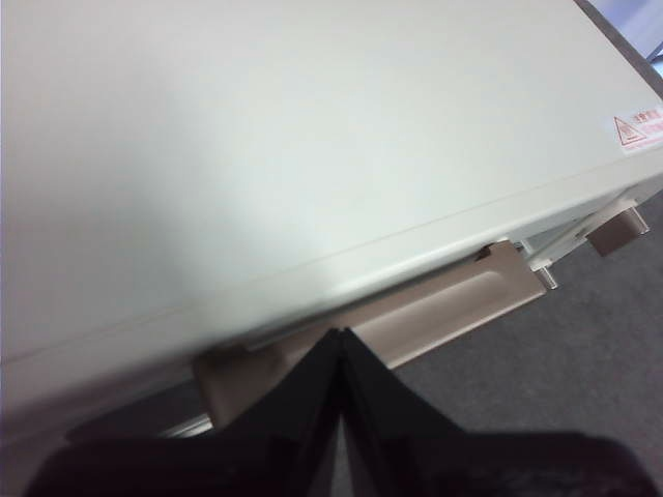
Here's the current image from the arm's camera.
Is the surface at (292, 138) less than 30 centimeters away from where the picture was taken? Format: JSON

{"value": true}

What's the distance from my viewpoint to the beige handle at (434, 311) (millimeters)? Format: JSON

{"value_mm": 176}

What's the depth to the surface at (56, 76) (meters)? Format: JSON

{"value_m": 0.165}

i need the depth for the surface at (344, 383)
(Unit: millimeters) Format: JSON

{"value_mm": 109}

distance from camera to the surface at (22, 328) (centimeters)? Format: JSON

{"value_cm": 12.5}

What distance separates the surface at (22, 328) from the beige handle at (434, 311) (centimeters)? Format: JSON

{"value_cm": 13.0}

